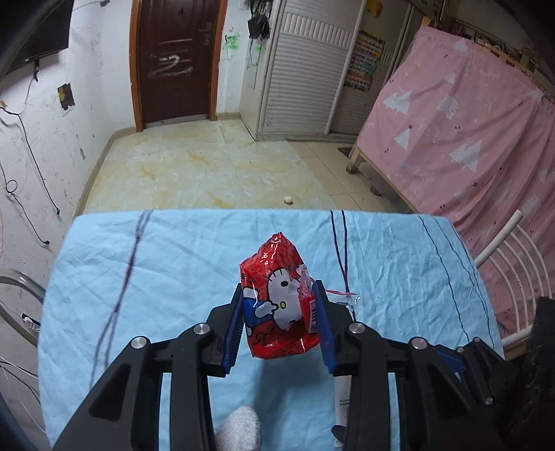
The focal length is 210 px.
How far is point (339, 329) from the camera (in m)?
0.079
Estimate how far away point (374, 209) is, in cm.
149.0
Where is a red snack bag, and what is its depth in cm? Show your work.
Pixel: (278, 298)
Opposite edges: (243, 298), (311, 291)
Apparent size = sqrt((311 - 243)**2 + (298 - 291)**2) = 68 px
Physical size ~ 3.5 cm
Distance from the camera = focal length * physical size / apparent size = 210 * 3.5 / 68 = 10.8 cm
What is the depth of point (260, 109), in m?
1.564
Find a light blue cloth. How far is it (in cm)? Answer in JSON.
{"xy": [191, 252], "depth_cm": 18.0}
